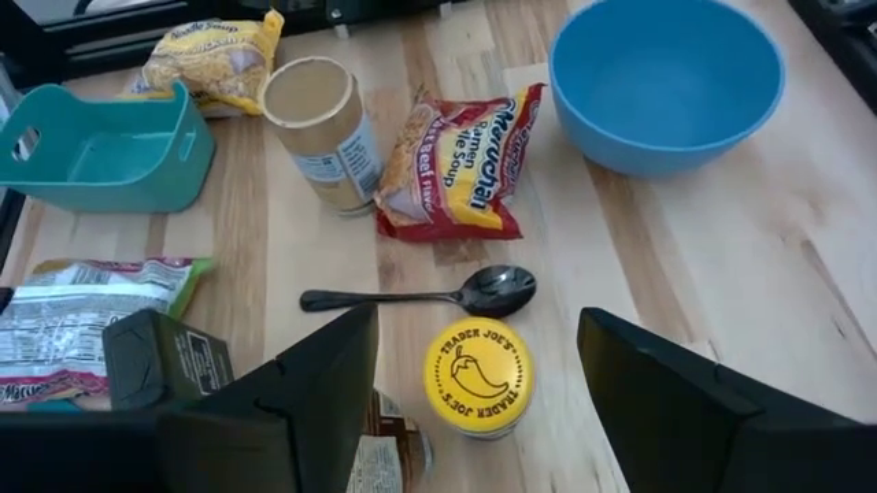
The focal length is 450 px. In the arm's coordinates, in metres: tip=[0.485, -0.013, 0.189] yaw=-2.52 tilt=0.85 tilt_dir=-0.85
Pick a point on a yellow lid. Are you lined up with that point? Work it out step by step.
Yellow lid: pixel (480, 362)
Where the gripper would land if lowered straight down: (487, 393)
Error right in the picture ≈ -0.003 m
Error up in the picture ≈ 0.013 m
Picture right, in the arm's axes = (cos(yaw), sin(yaw)) = (cos(-2.52), sin(-2.52)) = (-0.813, -0.582)
Picture up, in the arm's axes = (-sin(yaw), cos(yaw)) = (0.582, -0.813)
Move = error right · picture right + error up · picture up = -0.003 · (-0.813, -0.582) + 0.013 · (0.582, -0.813) = (0.010, -0.009) m
New position = tip + move = (0.485, -0.013) + (0.010, -0.009) = (0.495, -0.022) m
Distance to move = √(0.010² + (-0.009)²) = 0.013 m
Lined up (within 0.02 m)? 0.013 < 0.02, so yes
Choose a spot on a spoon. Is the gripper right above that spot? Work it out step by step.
Spoon: pixel (498, 289)
Where the gripper would land if lowered straight down: (487, 393)
Error right in the picture ≈ 0.009 m
Error up in the picture ≈ 0.083 m
Picture right, in the arm's axes = (cos(yaw), sin(yaw)) = (cos(-2.52), sin(-2.52)) = (-0.813, -0.582)
Picture up, in the arm's axes = (-sin(yaw), cos(yaw)) = (0.582, -0.813)
Move = error right · picture right + error up · picture up = 0.009 · (-0.813, -0.582) + 0.083 · (0.582, -0.813) = (0.041, -0.073) m
New position = tip + move = (0.485, -0.013) + (0.041, -0.073) = (0.526, -0.086) m
Distance to move = √(0.041² + (-0.073)²) = 0.084 m
Lined up (within 0.02 m)? 0.084 ≥ 0.02, so no
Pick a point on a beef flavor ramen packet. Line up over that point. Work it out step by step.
Beef flavor ramen packet: pixel (452, 171)
Where the gripper would land if lowered straight down: (487, 393)
Error right in the picture ≈ -0.017 m
Error up in the picture ≈ 0.155 m
Picture right, in the arm's axes = (cos(yaw), sin(yaw)) = (cos(-2.52), sin(-2.52)) = (-0.813, -0.582)
Picture up, in the arm's axes = (-sin(yaw), cos(yaw)) = (0.582, -0.813)
Move = error right · picture right + error up · picture up = -0.017 · (-0.813, -0.582) + 0.155 · (0.582, -0.813) = (0.104, -0.116) m
New position = tip + move = (0.485, -0.013) + (0.104, -0.116) = (0.589, -0.129) m
Distance to move = √(0.104² + (-0.116)²) = 0.156 m
Lined up before moving (within 0.02 m)? 0.156 ≥ 0.02, so no
